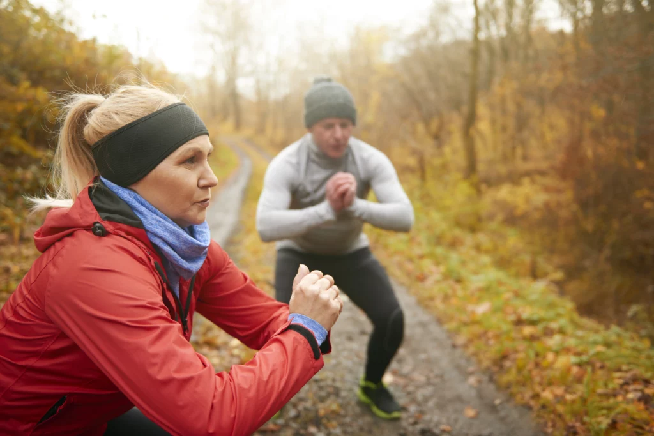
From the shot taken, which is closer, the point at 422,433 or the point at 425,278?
the point at 422,433

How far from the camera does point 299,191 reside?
3236 millimetres

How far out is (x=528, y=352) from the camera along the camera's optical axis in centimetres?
405

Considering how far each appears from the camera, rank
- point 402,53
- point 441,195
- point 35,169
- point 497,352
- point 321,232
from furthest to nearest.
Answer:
point 402,53 → point 441,195 → point 35,169 → point 497,352 → point 321,232

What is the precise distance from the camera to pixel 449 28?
15.5 meters

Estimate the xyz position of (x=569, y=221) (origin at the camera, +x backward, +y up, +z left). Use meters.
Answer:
(-8.70, -0.07, -5.08)

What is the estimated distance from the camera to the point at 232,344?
4496 mm

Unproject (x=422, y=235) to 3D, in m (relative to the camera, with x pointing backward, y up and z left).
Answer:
(-8.98, -0.39, -2.07)

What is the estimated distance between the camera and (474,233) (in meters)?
10.0

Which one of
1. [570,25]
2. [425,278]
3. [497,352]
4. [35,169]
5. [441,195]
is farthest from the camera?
[441,195]

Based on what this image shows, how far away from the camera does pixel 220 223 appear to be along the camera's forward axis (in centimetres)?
980

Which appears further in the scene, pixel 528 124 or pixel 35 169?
pixel 528 124

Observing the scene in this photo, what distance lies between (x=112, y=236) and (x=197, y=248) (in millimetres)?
325

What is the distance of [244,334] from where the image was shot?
2.05 meters

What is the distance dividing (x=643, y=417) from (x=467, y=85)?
53.0ft

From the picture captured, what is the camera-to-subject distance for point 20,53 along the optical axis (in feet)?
18.5

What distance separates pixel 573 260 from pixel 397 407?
619 centimetres

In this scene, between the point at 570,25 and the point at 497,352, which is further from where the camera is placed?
the point at 570,25

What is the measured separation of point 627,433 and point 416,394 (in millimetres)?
1620

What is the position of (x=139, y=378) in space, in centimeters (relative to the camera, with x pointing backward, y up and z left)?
(-125, -48, 56)

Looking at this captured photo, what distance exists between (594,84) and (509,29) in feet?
25.5

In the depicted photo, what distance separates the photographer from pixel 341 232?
318 centimetres

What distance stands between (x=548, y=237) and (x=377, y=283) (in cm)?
737
